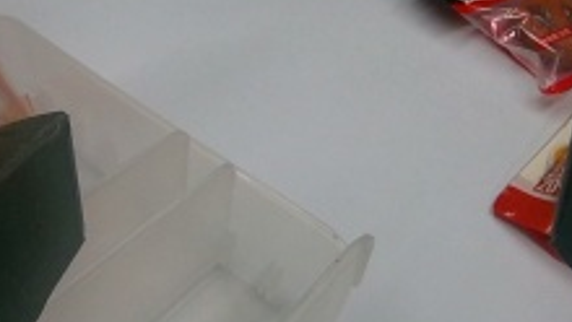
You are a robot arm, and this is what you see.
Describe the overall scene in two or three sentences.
A translucent plastic container with dividers sits on a plain white surface. Parts of two shiny packages with red edges show at the right side, one above the other. Dark green gripper fingers reach in from the left and right edges of the view.

Measure the straight-line distance from the packet seen at (534, 9) to point (42, 268). Use metres.
0.378 m

If you measured from the camera, would point (302, 154) or point (42, 268) be closer?
Point (42, 268)

between point (211, 19) and point (50, 320) which is further from camera
Point (211, 19)

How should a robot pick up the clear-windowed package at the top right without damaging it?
Grip it gently, since its thin plastic wrapping could crumple or tear if squeezed hard.

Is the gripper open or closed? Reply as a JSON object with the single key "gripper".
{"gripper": "open"}

What distance is the packet seen at (534, 9) from the camera at? Use metres.
0.380 m

